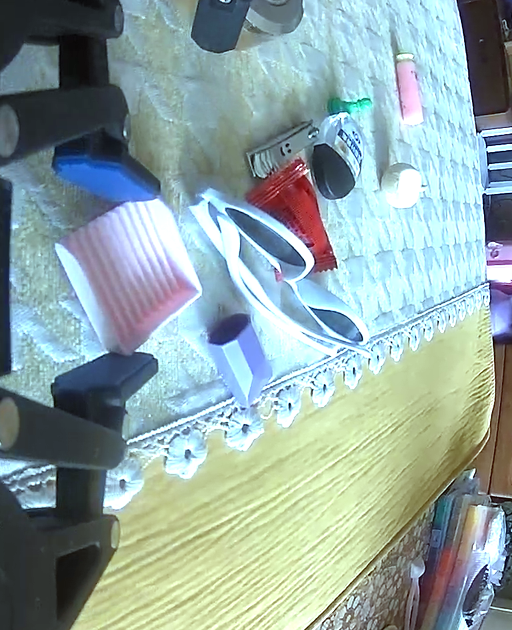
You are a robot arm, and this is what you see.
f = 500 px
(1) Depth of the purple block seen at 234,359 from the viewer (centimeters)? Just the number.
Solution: 20.0
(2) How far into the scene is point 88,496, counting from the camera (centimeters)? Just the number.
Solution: 8.6
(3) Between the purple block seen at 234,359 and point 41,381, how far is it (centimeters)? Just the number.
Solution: 7.9
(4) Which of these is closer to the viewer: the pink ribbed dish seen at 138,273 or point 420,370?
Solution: pink ribbed dish seen at 138,273
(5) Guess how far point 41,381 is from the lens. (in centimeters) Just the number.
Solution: 14.8
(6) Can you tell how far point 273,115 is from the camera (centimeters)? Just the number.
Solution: 23.8
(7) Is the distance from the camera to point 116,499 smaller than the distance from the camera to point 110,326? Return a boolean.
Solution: False
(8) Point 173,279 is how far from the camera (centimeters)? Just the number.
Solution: 15.5
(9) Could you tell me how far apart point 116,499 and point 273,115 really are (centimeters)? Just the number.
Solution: 19.2
